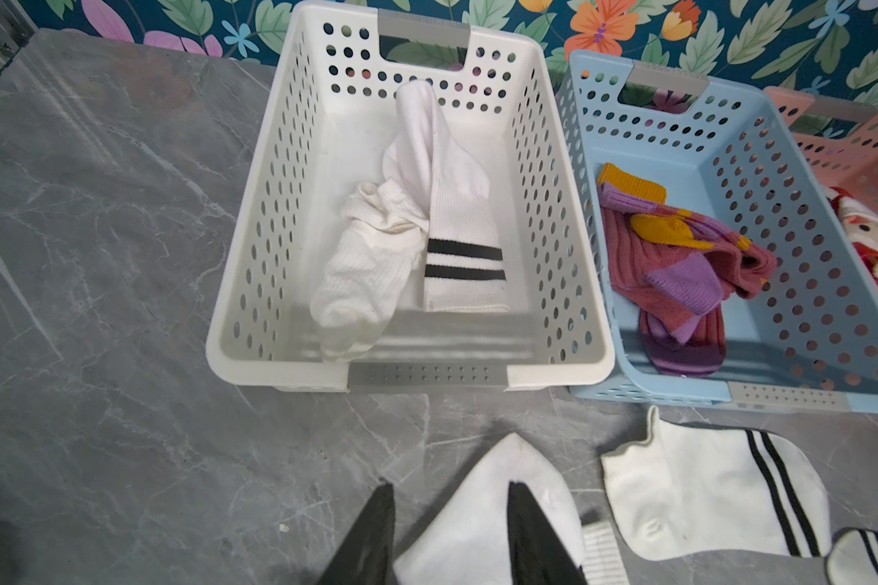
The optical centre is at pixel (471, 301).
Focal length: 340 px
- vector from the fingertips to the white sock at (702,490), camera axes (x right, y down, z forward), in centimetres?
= (18.2, 7.7, 15.7)
